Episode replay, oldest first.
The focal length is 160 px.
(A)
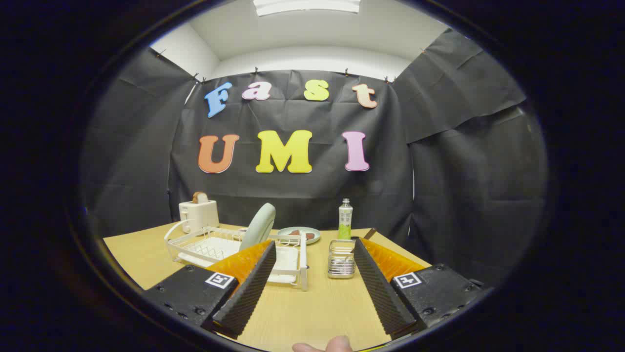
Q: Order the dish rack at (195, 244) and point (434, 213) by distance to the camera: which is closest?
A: dish rack at (195, 244)
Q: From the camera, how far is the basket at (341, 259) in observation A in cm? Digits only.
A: 33.4
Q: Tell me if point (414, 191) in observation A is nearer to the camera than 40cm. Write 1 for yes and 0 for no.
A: 0
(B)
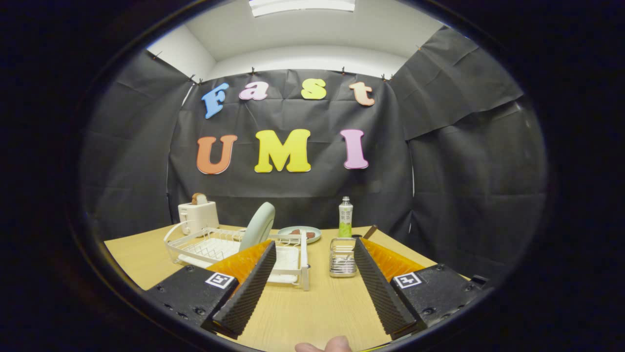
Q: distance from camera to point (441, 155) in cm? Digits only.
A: 68.0
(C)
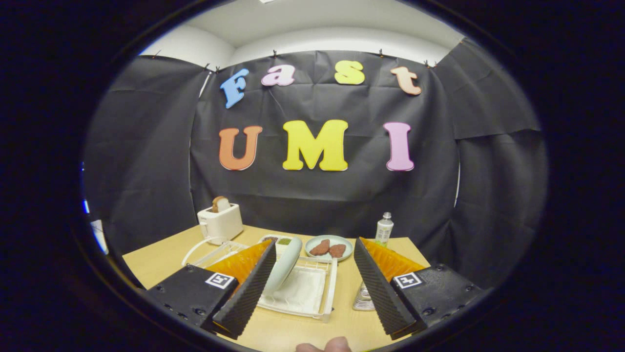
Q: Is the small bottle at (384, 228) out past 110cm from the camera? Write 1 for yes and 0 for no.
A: 0
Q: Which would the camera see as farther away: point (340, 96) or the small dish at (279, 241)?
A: point (340, 96)
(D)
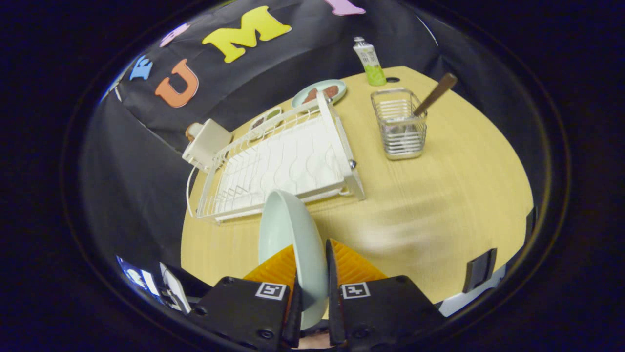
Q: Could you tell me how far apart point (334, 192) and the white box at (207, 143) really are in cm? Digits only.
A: 54.2
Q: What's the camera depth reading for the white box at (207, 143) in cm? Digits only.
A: 48.6
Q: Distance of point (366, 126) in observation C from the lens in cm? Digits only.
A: 79.3
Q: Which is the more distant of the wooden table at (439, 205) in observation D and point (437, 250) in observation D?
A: wooden table at (439, 205) in observation D
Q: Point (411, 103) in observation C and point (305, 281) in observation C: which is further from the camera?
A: point (411, 103) in observation C
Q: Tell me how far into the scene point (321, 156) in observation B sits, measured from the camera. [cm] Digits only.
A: 97.8
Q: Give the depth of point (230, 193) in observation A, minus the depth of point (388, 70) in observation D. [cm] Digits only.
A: 45.1
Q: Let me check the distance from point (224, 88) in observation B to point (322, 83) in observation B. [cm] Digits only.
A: 84.1
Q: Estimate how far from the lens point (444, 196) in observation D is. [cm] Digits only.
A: 18.0
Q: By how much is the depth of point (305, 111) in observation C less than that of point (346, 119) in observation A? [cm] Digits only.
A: 19.6
